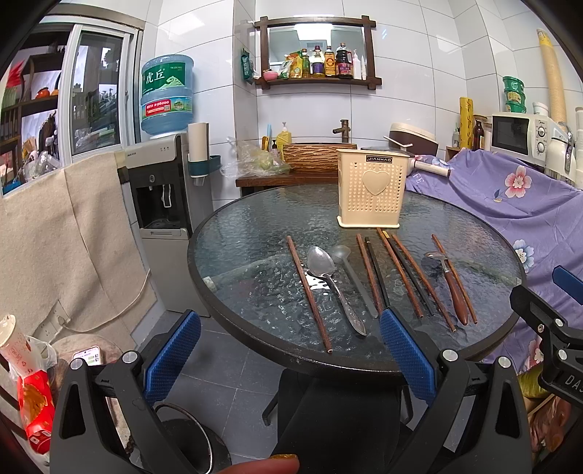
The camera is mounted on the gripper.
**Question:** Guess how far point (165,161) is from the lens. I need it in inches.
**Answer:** 30.1 in

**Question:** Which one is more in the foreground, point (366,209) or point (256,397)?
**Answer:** point (366,209)

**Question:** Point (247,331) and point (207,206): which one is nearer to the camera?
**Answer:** point (247,331)

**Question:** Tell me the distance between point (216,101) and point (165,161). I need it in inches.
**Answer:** 16.1 in

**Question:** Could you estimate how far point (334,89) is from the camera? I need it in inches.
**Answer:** 44.3 in

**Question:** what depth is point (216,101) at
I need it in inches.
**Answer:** 34.9 in

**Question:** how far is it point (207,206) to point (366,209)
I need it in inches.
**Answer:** 35.3 in

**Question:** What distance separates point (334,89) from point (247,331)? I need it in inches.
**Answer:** 56.1 in

